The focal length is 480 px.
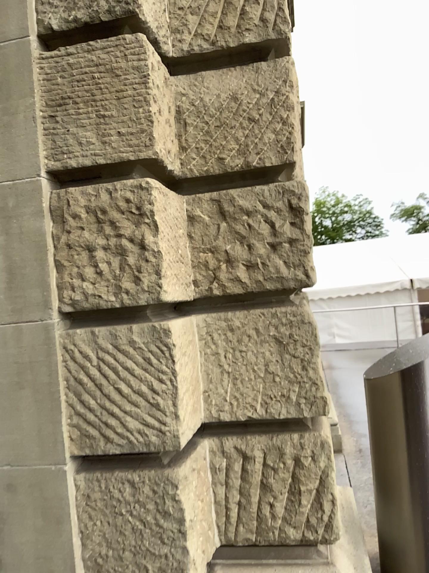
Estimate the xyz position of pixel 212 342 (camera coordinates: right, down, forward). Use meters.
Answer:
(-0.01, 0.24, 1.99)

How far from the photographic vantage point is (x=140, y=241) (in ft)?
5.47

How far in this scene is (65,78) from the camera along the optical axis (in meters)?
1.72

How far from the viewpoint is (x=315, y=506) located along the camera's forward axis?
1.89 m

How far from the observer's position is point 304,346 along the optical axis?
1.91m

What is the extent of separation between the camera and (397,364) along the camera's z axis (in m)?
2.13

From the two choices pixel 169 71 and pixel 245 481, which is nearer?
pixel 245 481

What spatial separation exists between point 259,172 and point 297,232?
1.03 ft

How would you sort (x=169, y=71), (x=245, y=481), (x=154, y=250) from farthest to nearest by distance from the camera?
(x=169, y=71), (x=245, y=481), (x=154, y=250)

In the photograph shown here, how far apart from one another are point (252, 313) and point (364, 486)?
2344 millimetres

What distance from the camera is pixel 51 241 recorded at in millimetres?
1710

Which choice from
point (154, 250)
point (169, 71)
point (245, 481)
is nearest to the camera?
point (154, 250)

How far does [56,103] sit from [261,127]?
0.79 meters

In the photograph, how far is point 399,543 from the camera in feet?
6.86

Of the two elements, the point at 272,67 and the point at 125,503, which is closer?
the point at 125,503

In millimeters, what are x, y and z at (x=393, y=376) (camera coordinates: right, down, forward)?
(782, 400, 2102)

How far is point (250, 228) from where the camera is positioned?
1.94 m

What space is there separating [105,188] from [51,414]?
818 mm

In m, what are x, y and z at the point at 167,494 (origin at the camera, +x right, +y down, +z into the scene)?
(-0.16, 0.72, 1.64)

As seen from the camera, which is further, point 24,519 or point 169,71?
point 169,71

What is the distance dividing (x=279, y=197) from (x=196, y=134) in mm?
433

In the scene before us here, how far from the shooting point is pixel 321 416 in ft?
6.25

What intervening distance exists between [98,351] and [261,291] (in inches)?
27.0
